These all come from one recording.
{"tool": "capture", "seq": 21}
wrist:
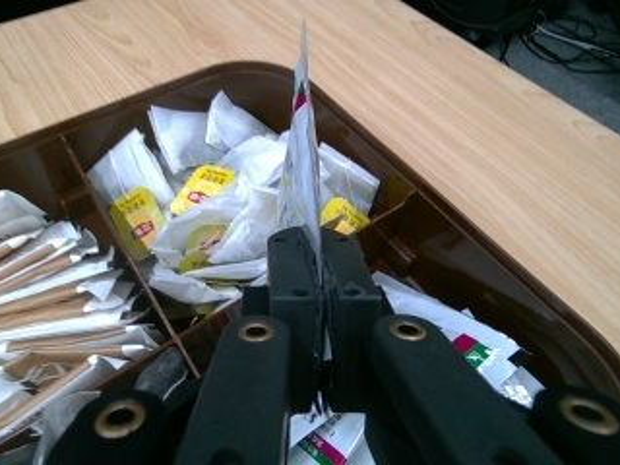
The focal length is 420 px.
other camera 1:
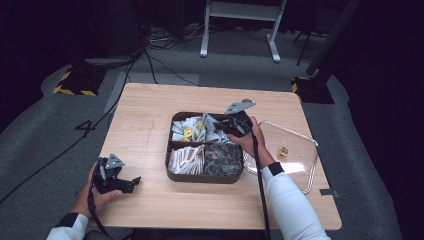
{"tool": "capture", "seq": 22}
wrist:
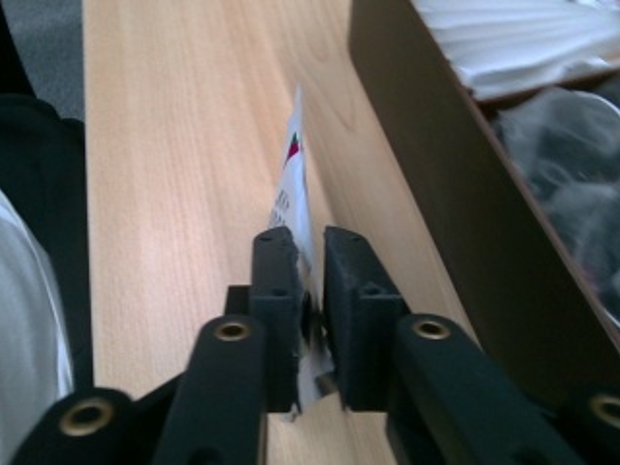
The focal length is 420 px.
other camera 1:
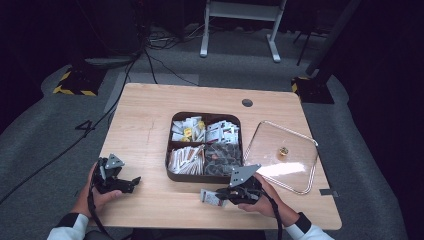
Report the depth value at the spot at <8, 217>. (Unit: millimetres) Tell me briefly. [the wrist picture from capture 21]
Around 186 millimeters.
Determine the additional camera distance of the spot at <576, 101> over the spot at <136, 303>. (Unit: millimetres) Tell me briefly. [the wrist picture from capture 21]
About 1207 millimeters.
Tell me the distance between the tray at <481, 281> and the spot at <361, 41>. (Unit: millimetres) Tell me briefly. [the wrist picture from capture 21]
Approximately 258 millimeters.
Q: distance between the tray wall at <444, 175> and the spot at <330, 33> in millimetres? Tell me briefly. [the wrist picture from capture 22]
125 millimeters or so.
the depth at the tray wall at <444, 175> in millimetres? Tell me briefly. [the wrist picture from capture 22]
148 millimeters from the camera.
